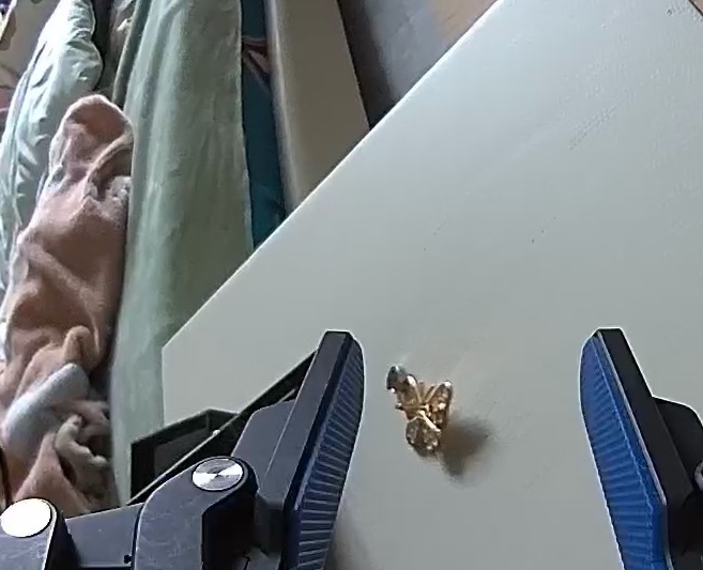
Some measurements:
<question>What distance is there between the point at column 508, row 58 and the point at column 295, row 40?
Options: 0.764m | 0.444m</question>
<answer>0.764m</answer>
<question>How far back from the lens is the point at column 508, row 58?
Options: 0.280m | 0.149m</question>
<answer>0.280m</answer>
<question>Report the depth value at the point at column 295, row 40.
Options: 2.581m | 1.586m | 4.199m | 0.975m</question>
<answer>0.975m</answer>
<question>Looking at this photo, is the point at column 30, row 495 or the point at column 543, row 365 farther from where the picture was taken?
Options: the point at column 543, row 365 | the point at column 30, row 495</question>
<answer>the point at column 30, row 495</answer>
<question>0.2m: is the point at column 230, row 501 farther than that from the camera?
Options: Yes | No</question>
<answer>No</answer>
